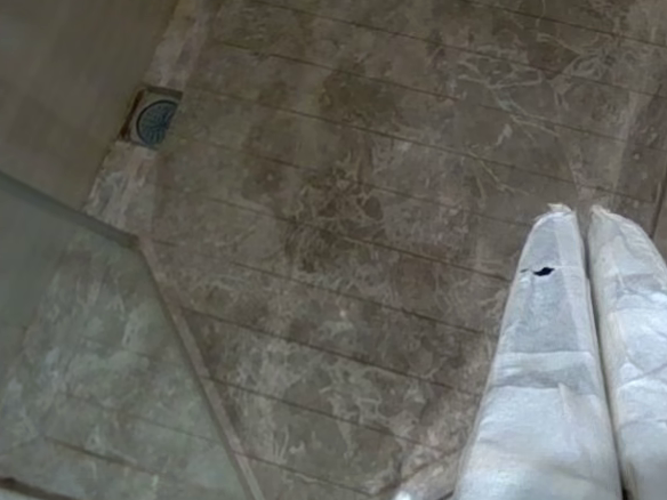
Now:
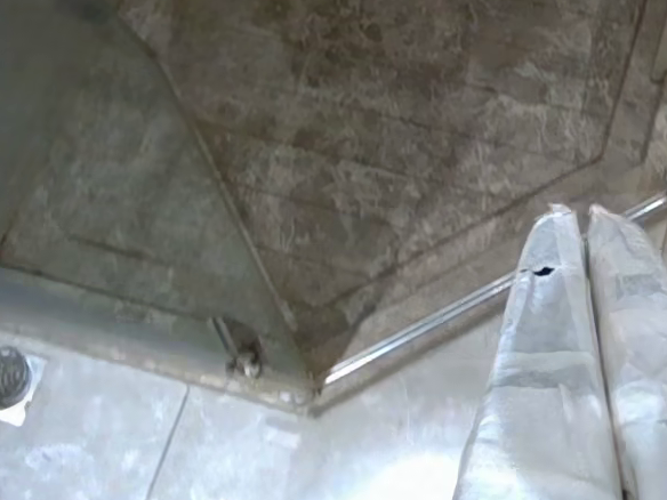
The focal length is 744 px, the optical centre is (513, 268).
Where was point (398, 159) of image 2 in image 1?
[399, 357]
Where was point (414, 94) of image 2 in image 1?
[417, 281]
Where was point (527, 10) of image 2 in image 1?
[539, 185]
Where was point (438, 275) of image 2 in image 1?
[443, 493]
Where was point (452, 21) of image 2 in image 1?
[458, 196]
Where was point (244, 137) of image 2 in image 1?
[235, 328]
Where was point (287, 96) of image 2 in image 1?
[280, 281]
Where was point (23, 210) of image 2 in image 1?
out of view
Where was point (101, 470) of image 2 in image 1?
out of view
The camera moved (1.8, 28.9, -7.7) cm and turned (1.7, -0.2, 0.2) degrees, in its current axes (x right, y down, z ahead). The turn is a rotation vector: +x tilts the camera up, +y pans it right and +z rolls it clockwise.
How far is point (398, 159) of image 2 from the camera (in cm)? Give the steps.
Match in image 1: (399, 357)
Lens distortion: small
Without the rotation = (399, 357) rotated by (-1.7, 0.2, -0.2) degrees = (402, 380)
Shift in y = 380 - 159 = 221 px
Pixels from centre = 380 - 268 = 112 px
Depth = (focal length * move down - pixels from centre * move ahead) / shift = (744 * 28.9 - 112 * (-7.7)) / 221 = (21501.6 - (-862.4)) / 221 = 22364 / 221 = 101.2 cm
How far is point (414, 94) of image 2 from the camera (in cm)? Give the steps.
Match in image 1: (417, 281)
Lens distortion: small
Without the rotation = (417, 281) rotated by (-1.7, 0.2, -0.2) degrees = (420, 303)
Shift in y = 303 - 94 = 209 px
Pixels from centre = 303 - 268 = 35 px
Depth = (focal length * move down - pixels from centre * move ahead) / shift = (744 * 28.9 - 35 * (-7.7)) / 209 = (21501.6 - (-269.5)) / 209 = 21771.1 / 209 = 104.2 cm
